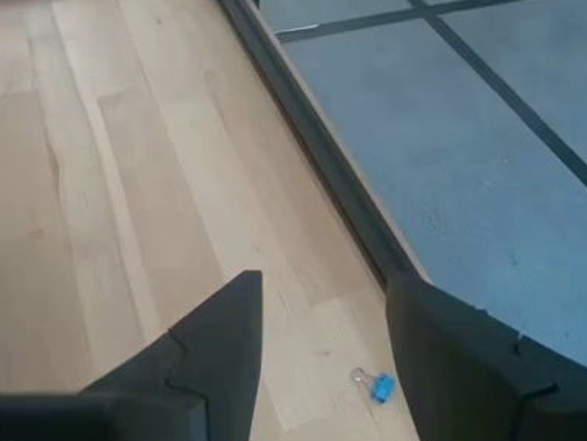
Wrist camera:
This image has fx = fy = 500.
depth from camera for the surface at (x=119, y=234)
Use cm. 34.8 cm
If you measured from the camera, would the surface at (x=422, y=19) or the surface at (x=335, y=87) be closer? the surface at (x=335, y=87)
The surface at (x=48, y=41) is how far from the camera? Use cm. 46.2 cm
At what distance from the camera does the surface at (x=414, y=109) appear? Use cm. 175.2 cm
Tell me the distance between the surface at (x=339, y=229) and the surface at (x=414, y=109). Use cm. 148.5 cm
Determine the distance from the surface at (x=335, y=87) to the surface at (x=193, y=50). Use cm. 135.1 cm
Need to know how much deeper the surface at (x=193, y=50) is than the surface at (x=339, y=229). Use cm. 10.5 cm
